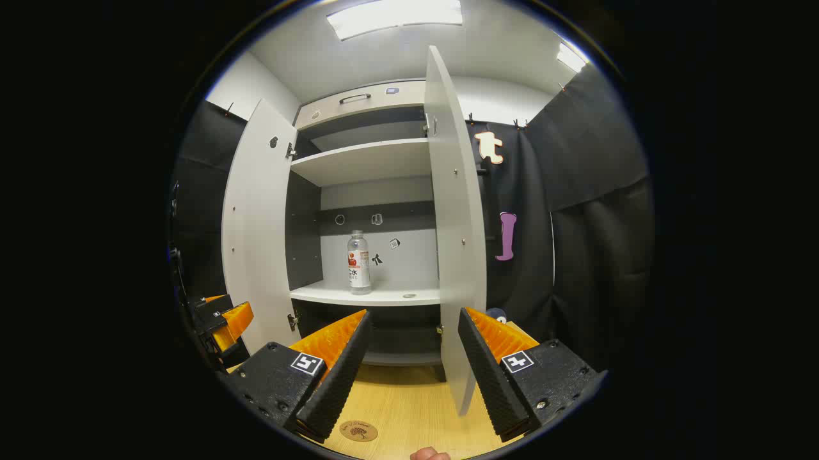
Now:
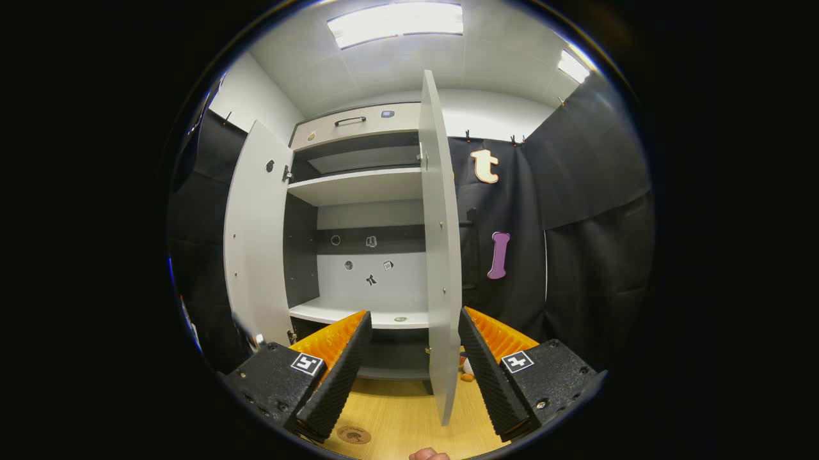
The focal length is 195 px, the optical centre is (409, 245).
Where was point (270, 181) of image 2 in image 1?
[273, 157]
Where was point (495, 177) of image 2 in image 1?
[500, 158]
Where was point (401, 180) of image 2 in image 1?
[407, 153]
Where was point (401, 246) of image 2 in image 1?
[408, 223]
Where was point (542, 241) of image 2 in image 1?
[548, 222]
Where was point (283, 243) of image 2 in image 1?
[284, 222]
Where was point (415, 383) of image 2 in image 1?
[425, 369]
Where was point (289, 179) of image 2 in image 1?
[293, 156]
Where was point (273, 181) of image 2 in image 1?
[276, 158]
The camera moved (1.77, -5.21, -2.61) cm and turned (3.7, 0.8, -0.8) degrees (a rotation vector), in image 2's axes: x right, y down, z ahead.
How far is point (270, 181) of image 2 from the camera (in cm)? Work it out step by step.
Same point in image 1: (273, 157)
Lens distortion: too large to triangulate
Estimated depth ≈ 45.1 cm
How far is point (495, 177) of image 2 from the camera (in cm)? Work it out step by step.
Same point in image 1: (500, 158)
Lens distortion: too large to triangulate
Estimated depth ≈ 99.3 cm
